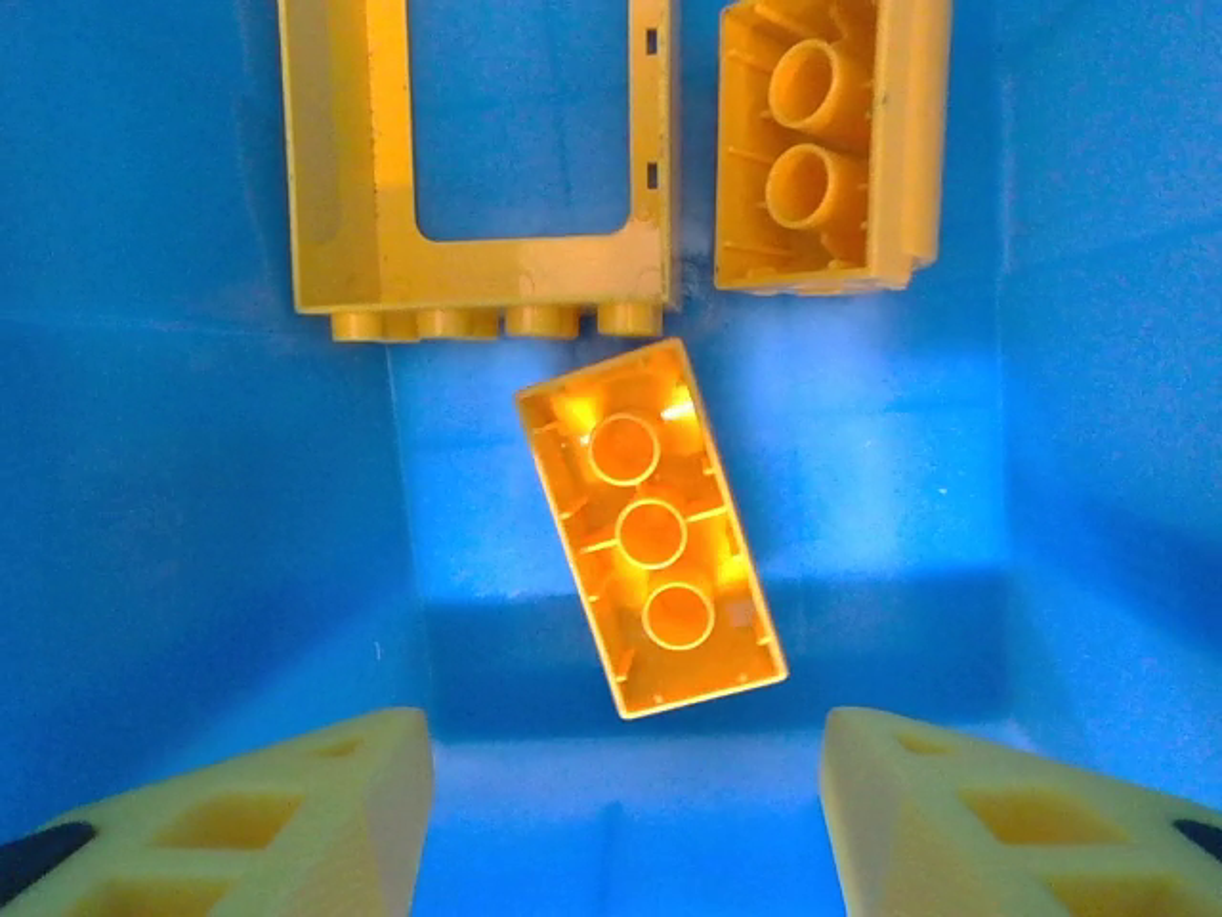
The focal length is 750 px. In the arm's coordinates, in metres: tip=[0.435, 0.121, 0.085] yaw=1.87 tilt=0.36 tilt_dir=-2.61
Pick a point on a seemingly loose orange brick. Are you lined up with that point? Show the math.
Seemingly loose orange brick: at (650, 554)
Spot straight below the gripper: (645, 627)
Gap right in the picture ~ 0.001 m
Gap up in the picture ~ 0.013 m
Picture right, in the arm's axes = (cos(yaw), sin(yaw)) = (cos(1.87), sin(1.87)) = (-0.295, 0.956)
Picture up, in the arm's axes = (-sin(yaw), cos(yaw)) = (-0.956, -0.295)
Move = gap right * picture right + gap up * picture up = 0.001 * (-0.295, 0.956) + 0.013 * (-0.956, -0.295) = (-0.013, -0.003) m
Goal = tip + move = (0.435, 0.121) + (-0.013, -0.003) = (0.422, 0.118) m
Distance to move = sqrt((-0.013)**2 + (-0.003)**2) = 0.013 m
Lined up (within 0.02 m)? 0.013 < 0.02, so yes
